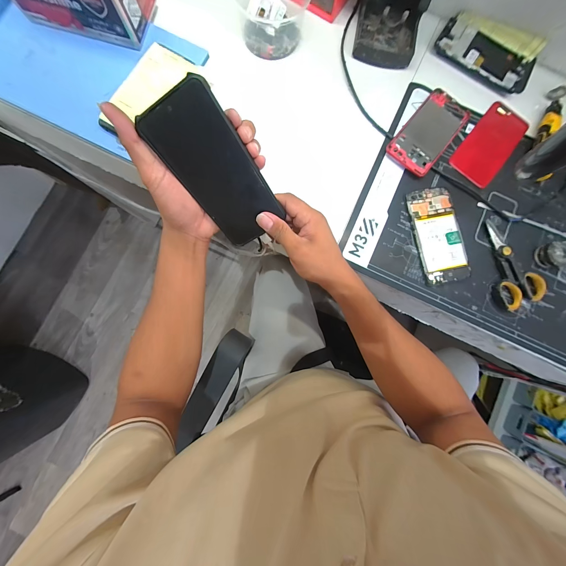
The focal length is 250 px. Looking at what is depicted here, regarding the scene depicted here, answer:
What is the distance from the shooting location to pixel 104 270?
1140mm

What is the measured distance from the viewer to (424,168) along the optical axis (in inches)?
15.31

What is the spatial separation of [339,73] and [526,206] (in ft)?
1.217

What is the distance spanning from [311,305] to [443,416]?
36.6cm

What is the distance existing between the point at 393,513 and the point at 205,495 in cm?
13.7

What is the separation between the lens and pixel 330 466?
0.206 m

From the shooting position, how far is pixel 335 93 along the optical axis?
0.408 metres

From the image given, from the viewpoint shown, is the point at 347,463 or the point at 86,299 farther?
the point at 86,299

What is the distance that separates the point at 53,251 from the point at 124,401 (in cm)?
127.7

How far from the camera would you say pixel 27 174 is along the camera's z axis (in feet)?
3.408

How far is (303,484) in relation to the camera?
7.40 inches

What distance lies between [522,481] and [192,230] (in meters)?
0.408

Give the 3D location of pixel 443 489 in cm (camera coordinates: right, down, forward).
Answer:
(13.0, 16.7, 20.1)

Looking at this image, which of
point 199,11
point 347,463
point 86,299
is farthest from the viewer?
point 86,299

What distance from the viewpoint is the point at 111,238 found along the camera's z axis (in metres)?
1.141

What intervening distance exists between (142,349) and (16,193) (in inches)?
49.36

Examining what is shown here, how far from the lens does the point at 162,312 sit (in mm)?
311

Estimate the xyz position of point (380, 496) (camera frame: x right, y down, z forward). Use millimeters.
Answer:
(73, 158, 184)

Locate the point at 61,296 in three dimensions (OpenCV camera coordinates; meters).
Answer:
(-0.978, 0.059, 1.099)

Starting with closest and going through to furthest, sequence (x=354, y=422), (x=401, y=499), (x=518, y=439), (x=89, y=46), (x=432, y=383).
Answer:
(x=401, y=499)
(x=354, y=422)
(x=432, y=383)
(x=89, y=46)
(x=518, y=439)

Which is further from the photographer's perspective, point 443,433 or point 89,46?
point 89,46

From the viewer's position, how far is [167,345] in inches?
12.42

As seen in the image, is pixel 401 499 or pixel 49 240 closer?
pixel 401 499
